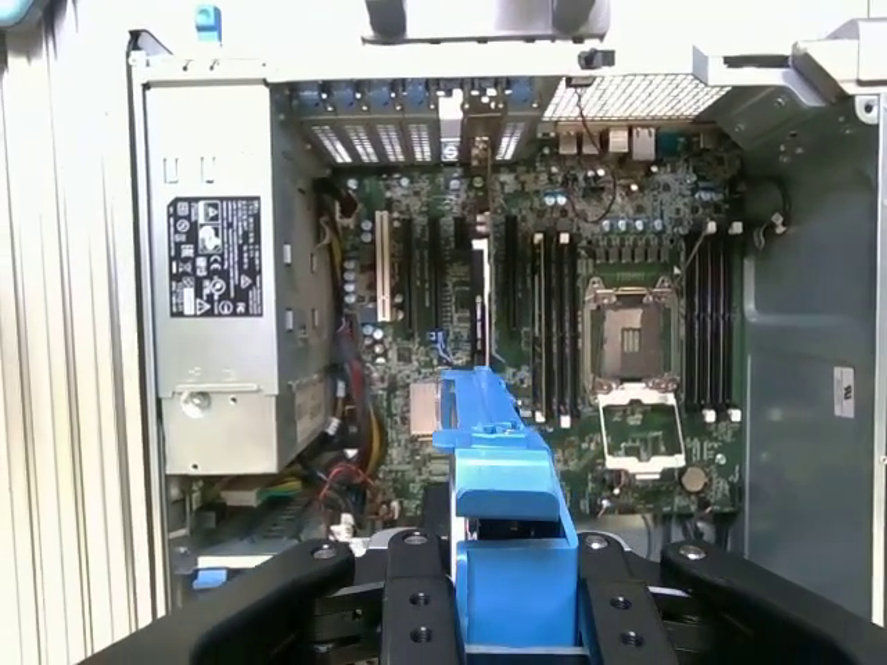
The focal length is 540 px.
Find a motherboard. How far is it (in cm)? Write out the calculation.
Position in the image: (574, 273)
Opposite edges: (362, 340), (741, 319)
Apparent span = √((741 - 362)² + (340 - 319)²) = 380 px
True span ≈ 30.6 cm
Distance = focal length × true span / apparent span = 540 × 30.6 / 380 = 43.5 cm
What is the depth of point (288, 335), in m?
0.32
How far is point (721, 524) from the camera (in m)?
0.46
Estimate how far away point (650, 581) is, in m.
0.10
